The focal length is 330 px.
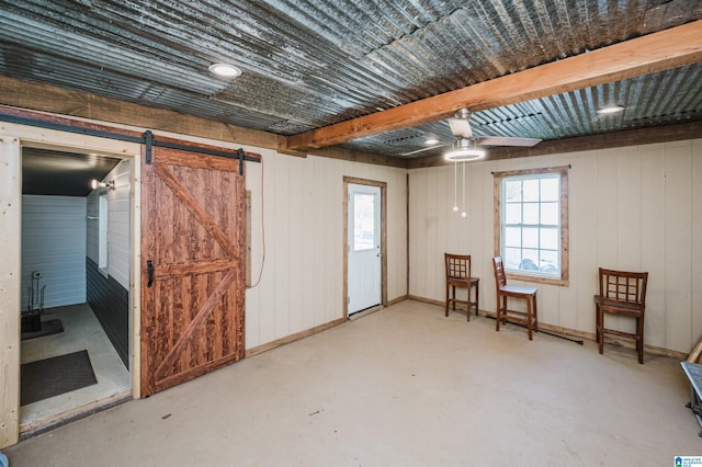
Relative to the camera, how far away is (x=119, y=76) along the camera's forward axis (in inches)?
91.8

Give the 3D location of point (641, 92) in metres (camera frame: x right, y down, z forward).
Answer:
(2.42, -1.18, 2.73)

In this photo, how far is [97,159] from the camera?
3633 millimetres

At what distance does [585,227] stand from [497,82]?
3.01m

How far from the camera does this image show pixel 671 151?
3.75 meters

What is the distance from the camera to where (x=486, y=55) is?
2.05 m

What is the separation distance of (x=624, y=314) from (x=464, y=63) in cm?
336

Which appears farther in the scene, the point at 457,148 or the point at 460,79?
the point at 457,148

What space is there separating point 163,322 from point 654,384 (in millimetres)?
4681

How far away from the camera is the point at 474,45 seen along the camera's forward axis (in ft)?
6.33

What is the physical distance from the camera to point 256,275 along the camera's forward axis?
3.84 meters

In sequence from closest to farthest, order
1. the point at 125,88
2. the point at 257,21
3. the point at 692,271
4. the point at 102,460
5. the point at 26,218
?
the point at 257,21
the point at 102,460
the point at 125,88
the point at 692,271
the point at 26,218

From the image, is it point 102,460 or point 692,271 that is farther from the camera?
point 692,271

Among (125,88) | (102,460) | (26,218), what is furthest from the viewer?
(26,218)

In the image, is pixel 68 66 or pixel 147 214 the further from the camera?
pixel 147 214

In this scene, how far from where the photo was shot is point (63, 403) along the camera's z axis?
275 cm

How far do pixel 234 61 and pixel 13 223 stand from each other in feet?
6.44

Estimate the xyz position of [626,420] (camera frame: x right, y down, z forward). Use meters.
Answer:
(2.16, 1.47, 2.57)

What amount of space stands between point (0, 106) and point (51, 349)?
3006 mm

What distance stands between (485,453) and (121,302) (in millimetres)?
3739

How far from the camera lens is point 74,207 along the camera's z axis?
6.16 metres

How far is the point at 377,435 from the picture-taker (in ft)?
7.89

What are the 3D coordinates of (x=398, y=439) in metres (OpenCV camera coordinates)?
(0.34, 1.48, 2.36)
